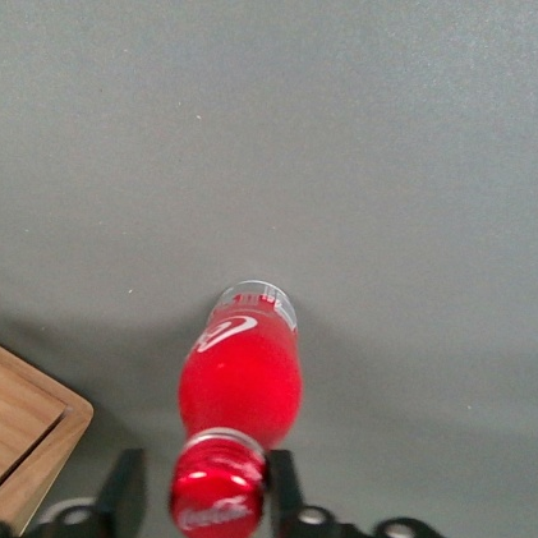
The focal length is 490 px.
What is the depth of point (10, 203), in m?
0.30
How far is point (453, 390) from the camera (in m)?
0.32
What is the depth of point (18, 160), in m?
0.30
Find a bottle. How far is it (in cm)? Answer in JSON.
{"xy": [242, 384], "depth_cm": 18.1}
